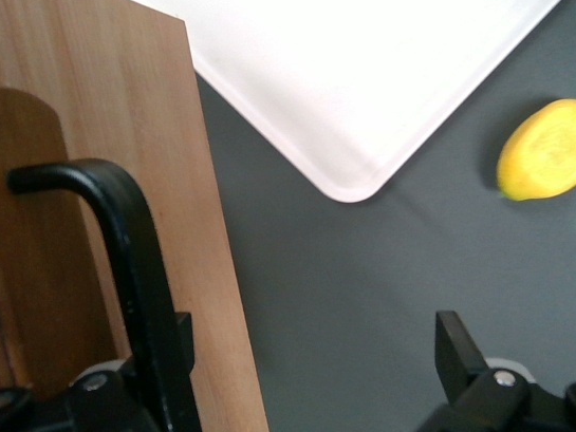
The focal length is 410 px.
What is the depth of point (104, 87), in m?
0.156
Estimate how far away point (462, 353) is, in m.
0.109
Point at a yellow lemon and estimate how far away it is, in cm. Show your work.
Position in the image: (556, 147)
Edge pixels: (526, 120), (574, 185)
Size in the image = √((574 - 526)² + (185 - 120)²) = 81 px
True size ≈ 5.7 cm
Distance from the camera = focal length × true size / size in the image = 410 × 5.7 / 81 = 28.9 cm
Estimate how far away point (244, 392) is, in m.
0.208
